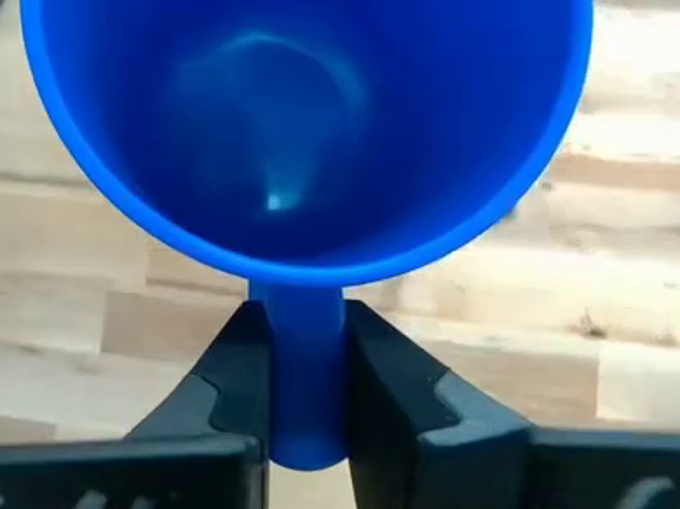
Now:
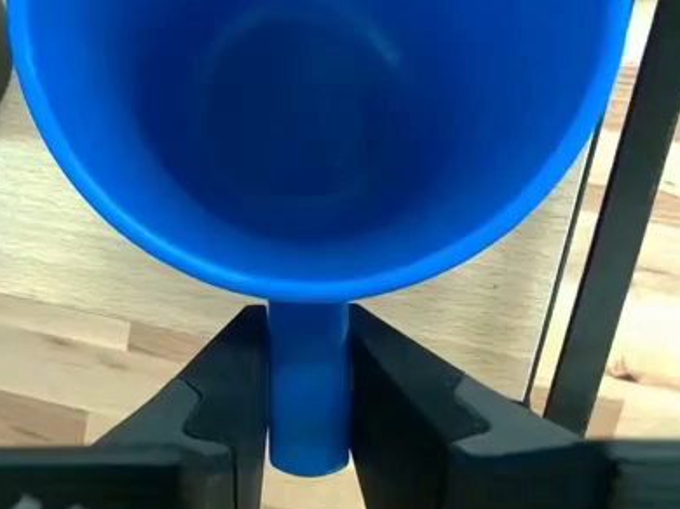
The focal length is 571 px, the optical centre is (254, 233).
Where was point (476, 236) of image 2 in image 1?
moved
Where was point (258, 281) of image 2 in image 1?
moved
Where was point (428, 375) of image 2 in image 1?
on the gripper
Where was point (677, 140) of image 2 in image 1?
[584, 112]
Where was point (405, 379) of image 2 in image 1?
on the gripper
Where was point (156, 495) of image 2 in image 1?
on the gripper
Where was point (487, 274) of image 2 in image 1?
hidden
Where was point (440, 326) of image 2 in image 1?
hidden
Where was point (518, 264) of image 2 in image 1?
hidden
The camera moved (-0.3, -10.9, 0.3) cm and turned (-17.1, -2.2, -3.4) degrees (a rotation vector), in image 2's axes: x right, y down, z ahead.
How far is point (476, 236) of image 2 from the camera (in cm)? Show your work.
In image 1: it moved, so can't triangulate
Estimated depth ~ 6.8 cm
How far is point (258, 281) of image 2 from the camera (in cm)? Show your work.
In image 1: it moved, so can't triangulate
Estimated depth ~ 6.8 cm
